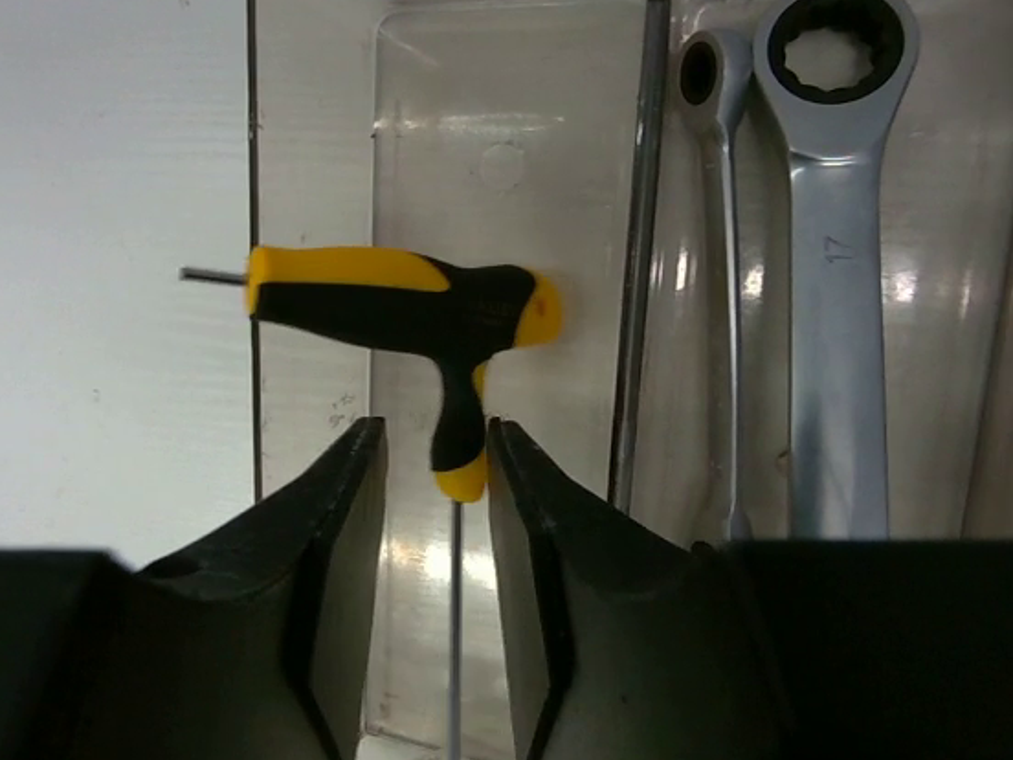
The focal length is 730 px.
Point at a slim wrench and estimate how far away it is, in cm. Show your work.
Location: (714, 263)
Opposite edges: (715, 32), (715, 491)
Span in pixels = 491 - 32 = 459 px
Physical span: about 11.1 cm
Depth = focal length * physical span / span in pixels = 730 * 11.1 / 459 = 17.7 cm
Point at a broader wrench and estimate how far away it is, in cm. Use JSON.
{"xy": [835, 263], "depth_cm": 15.1}
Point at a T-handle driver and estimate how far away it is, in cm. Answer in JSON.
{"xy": [406, 289], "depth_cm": 14.0}
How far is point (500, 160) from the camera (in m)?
0.19
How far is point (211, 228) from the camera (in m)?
0.22
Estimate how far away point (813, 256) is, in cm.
15.3
